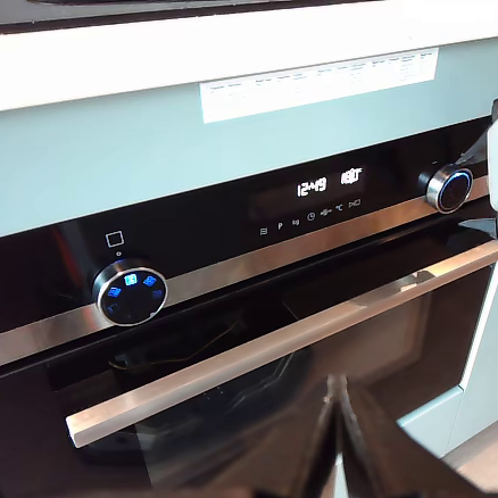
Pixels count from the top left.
Tell me how wide the knob at 129,290 is. Answer in a sentence. It measures about 5.0 cm.
Report the depth value at the knob at 129,290. Tell me briefly. 38.7 cm or so.
